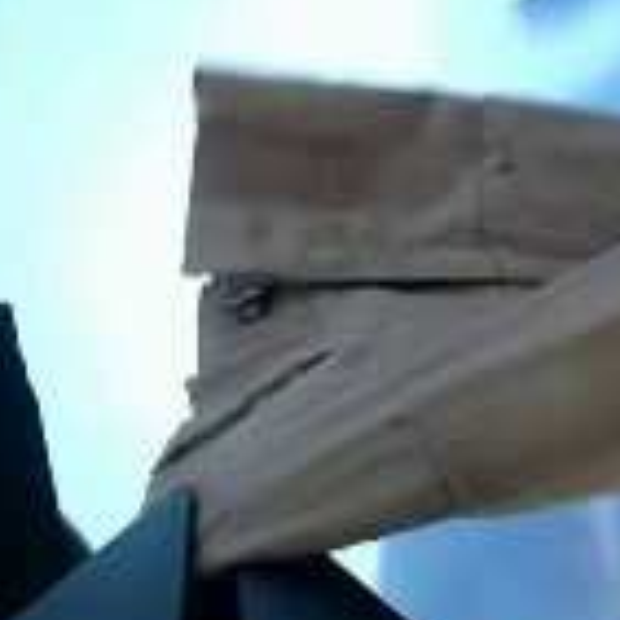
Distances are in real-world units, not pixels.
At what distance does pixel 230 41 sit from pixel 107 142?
9.2 centimetres

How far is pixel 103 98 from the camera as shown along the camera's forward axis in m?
0.58

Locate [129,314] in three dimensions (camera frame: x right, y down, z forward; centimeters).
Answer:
(-10.1, 0.2, 58.6)

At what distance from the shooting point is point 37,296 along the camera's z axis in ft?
2.01

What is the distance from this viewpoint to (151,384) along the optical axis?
0.58 meters

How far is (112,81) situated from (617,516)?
343mm

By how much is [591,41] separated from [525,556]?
0.776ft

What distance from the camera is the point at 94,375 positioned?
23.61 inches

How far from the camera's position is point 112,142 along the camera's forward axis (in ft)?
1.91

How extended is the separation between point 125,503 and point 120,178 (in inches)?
7.32

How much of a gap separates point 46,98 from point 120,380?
0.17m

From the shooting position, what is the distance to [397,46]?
0.51m

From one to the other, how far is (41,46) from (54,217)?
0.10m

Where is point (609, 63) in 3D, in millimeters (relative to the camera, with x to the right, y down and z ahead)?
(128, -106, 473)

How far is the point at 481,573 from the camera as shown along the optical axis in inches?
20.48

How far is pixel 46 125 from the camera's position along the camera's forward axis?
1.967 ft

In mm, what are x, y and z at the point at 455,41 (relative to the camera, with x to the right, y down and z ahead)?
(66, -123, 497)

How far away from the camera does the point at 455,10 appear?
0.50 m
